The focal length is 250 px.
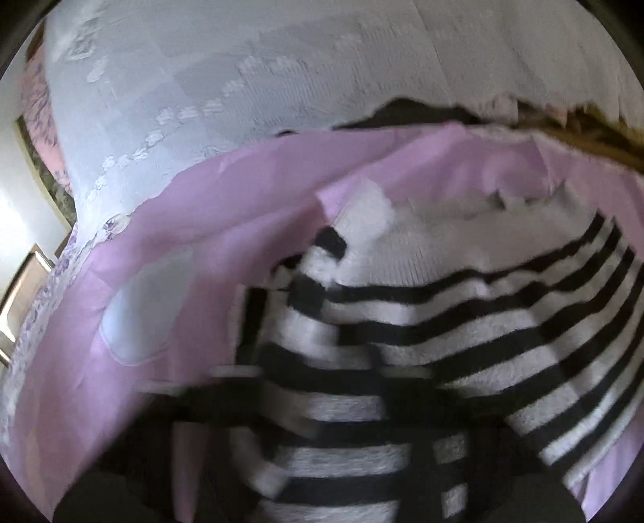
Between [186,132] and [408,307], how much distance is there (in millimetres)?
507

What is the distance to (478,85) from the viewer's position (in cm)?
27.8

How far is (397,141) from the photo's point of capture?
287 mm

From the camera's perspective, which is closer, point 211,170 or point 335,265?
point 335,265

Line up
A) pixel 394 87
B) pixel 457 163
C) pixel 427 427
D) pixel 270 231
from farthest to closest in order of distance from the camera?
pixel 394 87 → pixel 457 163 → pixel 270 231 → pixel 427 427

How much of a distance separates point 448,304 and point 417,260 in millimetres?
39

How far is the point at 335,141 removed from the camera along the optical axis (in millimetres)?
309

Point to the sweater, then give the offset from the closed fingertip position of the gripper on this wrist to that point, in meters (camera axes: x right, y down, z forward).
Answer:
[463,322], offset (0.079, -0.004, -0.013)

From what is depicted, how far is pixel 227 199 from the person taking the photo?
0.289m

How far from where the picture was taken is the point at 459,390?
0.310 feet

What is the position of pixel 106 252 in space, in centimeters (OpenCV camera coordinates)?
(-36.8, -2.4, 31.2)

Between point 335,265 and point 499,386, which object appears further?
point 335,265

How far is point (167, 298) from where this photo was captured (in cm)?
19.1

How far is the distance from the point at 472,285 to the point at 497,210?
0.106 meters

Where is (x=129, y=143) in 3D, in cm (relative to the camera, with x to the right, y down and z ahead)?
(-42.8, -27.8, 38.8)

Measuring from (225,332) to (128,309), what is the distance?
133 mm

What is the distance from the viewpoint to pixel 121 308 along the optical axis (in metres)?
0.195

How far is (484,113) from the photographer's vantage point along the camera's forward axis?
1.021 feet
